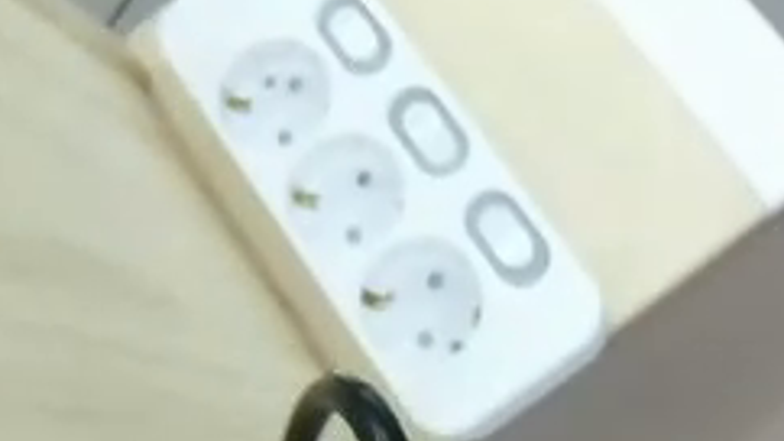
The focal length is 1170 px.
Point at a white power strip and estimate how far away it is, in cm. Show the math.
Location: (435, 264)
Edges: (287, 248), (469, 112)
Span in pixels = √((469 - 287)² + (248 - 112)²) = 227 px
Physical span ≈ 7.1 cm
Distance = focal length × physical span / span in pixels = 1170 × 7.1 / 227 = 36.6 cm
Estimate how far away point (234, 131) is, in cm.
38.4
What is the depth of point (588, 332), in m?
0.343
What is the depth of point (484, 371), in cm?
34.8
